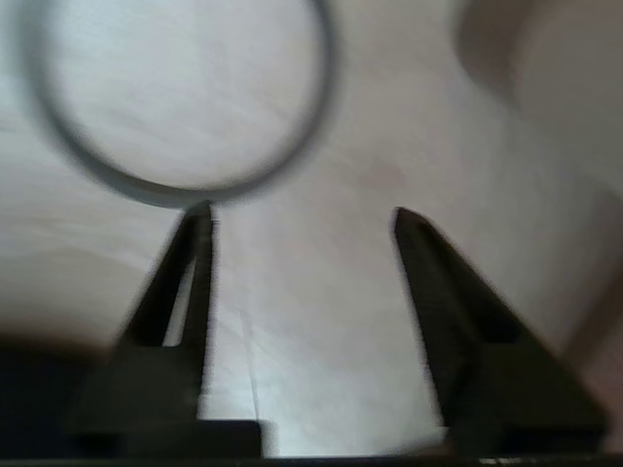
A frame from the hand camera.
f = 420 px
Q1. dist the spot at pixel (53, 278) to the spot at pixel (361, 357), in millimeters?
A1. Approximately 471 mm.

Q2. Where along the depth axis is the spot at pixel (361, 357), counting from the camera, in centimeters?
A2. About 69.2 cm from the camera.

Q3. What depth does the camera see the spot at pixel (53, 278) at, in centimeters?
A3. Roughly 44.7 cm from the viewpoint.

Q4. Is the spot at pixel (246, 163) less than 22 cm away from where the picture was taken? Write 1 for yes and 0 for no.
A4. 0

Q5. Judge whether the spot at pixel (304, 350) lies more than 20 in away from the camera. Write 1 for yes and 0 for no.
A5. 1

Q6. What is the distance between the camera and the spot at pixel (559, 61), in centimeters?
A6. That's 27.9 cm.

